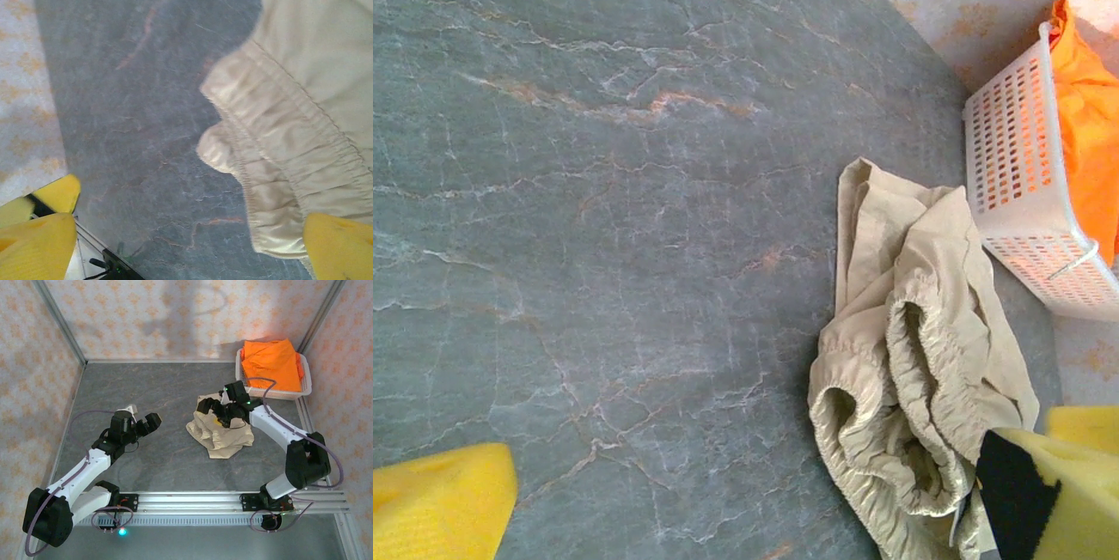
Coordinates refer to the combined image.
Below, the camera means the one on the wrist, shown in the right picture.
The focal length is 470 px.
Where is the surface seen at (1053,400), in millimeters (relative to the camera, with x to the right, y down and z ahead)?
(397, 155, 608)

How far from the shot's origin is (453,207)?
0.599ft

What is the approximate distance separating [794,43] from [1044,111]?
27.2 centimetres

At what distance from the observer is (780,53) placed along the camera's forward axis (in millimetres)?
349

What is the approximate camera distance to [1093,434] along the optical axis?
270 mm

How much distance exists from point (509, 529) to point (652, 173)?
0.173 m

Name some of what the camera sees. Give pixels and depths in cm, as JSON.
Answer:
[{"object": "white perforated basket", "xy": [1018, 172], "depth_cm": 46.9}]

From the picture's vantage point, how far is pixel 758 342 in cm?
27.9

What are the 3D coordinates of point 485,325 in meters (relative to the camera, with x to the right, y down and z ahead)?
(-0.102, 0.018, 0.182)

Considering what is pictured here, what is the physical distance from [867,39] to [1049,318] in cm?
46.7

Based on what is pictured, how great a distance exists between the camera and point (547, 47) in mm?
223

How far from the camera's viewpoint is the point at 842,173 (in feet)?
1.222

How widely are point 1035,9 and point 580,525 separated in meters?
0.684

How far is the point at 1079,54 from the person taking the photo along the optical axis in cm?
54.0

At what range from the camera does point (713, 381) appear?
25.1 cm

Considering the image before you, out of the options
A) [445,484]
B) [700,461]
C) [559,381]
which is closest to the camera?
[445,484]

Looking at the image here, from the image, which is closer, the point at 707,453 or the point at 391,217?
the point at 391,217

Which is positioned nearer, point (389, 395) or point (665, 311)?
point (389, 395)
